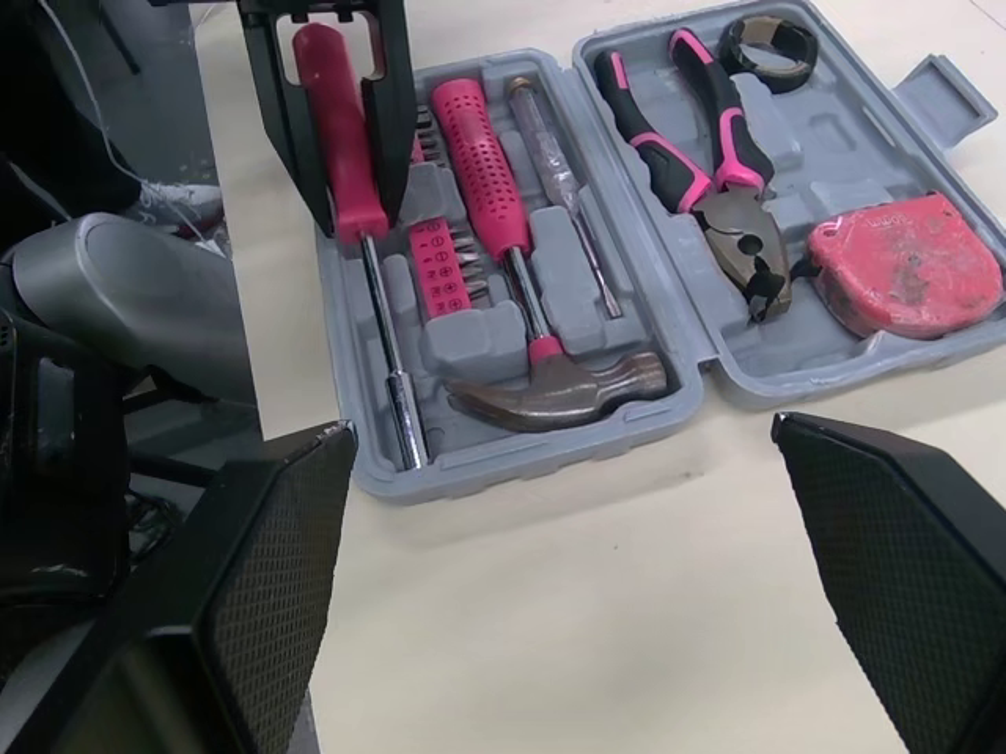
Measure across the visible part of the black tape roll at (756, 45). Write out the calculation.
Physical span ≈ 4.4 cm
Edges: (724, 31), (811, 70)
Span in pixels = √((811 - 724)² + (70 - 31)²) = 95 px
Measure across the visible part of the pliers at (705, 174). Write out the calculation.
Physical span ≈ 4.7 cm
Edges: (660, 200), (757, 145)
Span in pixels = √((757 - 660)² + (200 - 145)²) = 112 px
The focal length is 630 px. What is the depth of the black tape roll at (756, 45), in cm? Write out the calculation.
Distance = focal length × physical span / span in pixels = 630 × 4.4 / 95 = 29.2 cm
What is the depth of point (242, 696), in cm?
6.1
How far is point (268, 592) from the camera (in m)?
0.066
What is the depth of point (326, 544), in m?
0.086
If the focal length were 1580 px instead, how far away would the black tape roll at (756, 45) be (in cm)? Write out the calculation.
Distance = focal length × physical span / span in pixels = 1580 × 4.4 / 95 = 73.2 cm
